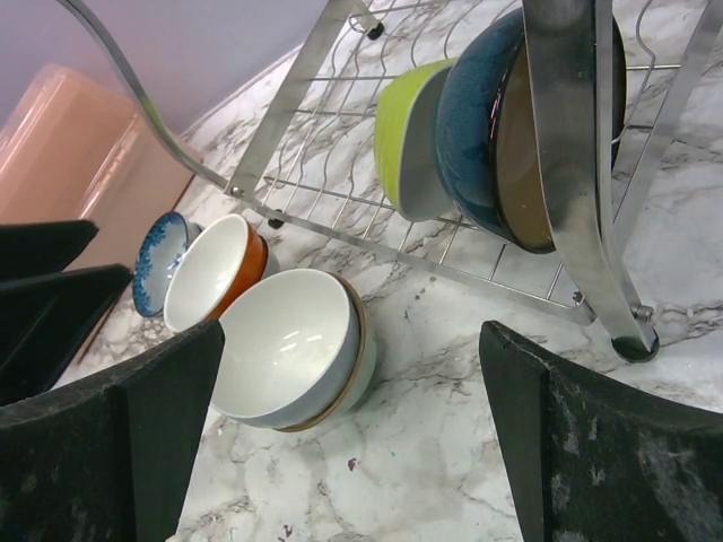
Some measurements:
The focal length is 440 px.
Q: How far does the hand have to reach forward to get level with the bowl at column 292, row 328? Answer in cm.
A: Roughly 11.0 cm
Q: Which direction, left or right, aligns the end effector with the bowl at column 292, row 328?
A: Left
